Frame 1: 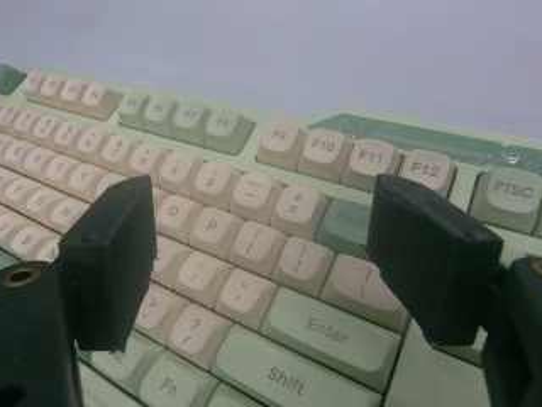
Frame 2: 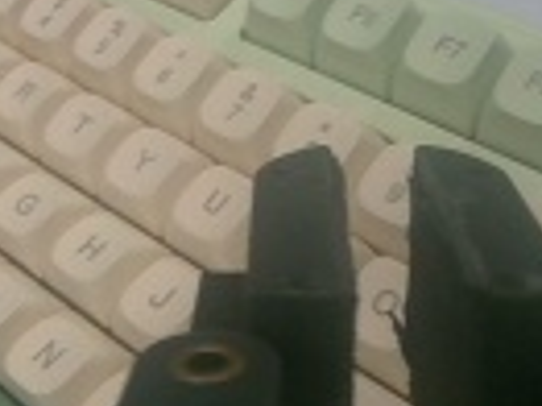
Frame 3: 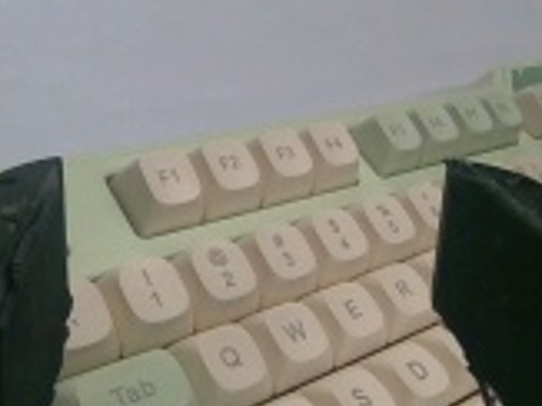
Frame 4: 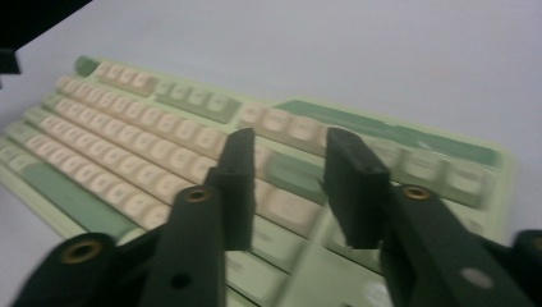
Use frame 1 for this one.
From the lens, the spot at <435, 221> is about 7.6 cm away.
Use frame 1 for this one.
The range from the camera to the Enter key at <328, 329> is 11.7 cm.
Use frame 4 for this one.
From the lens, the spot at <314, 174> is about 14.6 cm away.
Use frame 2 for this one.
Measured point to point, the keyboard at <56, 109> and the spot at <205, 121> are 3.7 cm apart.
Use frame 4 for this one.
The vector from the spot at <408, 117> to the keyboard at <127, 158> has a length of 20.0 cm.
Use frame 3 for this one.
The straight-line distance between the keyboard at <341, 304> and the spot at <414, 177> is 6.9 cm.
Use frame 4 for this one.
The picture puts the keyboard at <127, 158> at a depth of 19.0 cm.
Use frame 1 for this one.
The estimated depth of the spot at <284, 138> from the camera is 15.3 cm.
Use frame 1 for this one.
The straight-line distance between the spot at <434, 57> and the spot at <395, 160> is 11.8 cm.
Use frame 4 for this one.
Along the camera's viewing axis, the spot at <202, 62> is 29.7 cm out.
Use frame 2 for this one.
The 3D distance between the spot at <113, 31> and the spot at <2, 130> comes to 3.1 cm.
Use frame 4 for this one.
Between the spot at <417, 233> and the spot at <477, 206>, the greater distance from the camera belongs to the spot at <477, 206>.
